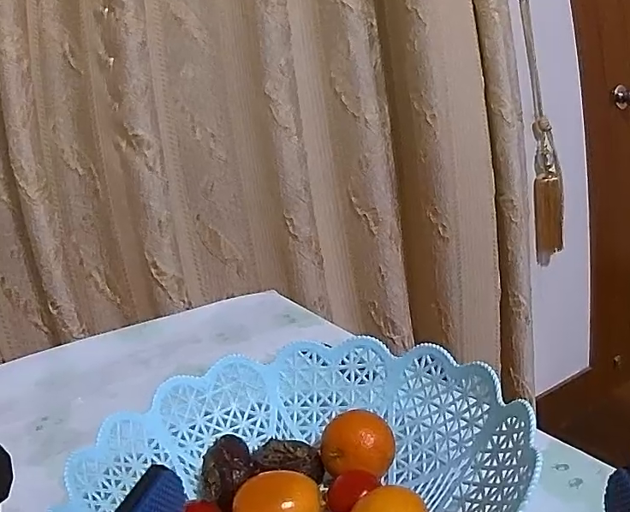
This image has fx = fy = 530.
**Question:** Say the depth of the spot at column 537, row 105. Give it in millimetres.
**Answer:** 1141 mm

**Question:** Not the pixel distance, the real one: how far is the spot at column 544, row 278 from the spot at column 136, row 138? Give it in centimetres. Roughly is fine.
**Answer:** 102 cm

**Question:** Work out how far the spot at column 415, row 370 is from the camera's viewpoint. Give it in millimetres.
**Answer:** 277 mm

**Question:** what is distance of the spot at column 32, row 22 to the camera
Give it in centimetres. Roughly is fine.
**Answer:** 67 cm

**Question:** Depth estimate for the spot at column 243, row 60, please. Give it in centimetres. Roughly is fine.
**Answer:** 80 cm

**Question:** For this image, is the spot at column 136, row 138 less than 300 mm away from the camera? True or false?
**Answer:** False

